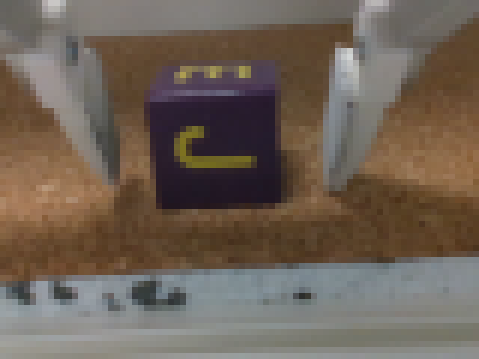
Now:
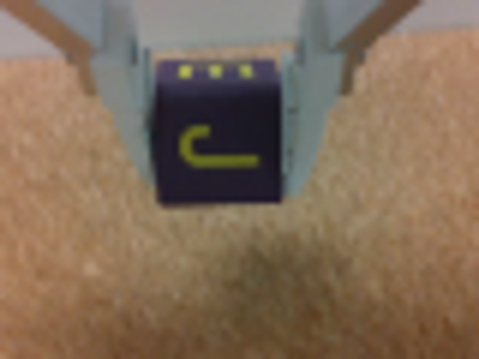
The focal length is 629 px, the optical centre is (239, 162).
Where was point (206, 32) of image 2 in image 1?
out of view
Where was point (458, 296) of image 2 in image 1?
out of view
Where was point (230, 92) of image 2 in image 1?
moved
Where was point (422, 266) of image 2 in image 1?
out of view
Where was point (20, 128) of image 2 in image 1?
out of view
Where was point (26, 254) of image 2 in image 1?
out of view
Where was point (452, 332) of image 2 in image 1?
out of view
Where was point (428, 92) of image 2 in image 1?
out of view
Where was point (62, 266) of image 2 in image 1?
out of view
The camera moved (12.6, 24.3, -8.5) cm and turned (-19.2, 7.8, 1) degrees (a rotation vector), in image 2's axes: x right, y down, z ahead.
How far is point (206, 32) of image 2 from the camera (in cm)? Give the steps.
Match in image 1: out of view, so can't triangulate
Depth ≈ 38.2 cm
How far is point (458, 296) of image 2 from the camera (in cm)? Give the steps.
Match in image 1: out of view, so can't triangulate
Depth ≈ 25.0 cm
